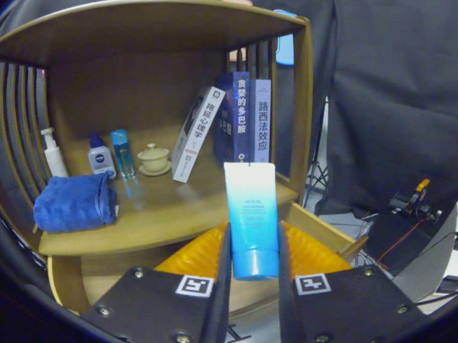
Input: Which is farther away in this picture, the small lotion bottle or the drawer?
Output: The small lotion bottle
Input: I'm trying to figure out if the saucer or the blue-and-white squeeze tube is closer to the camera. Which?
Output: The blue-and-white squeeze tube
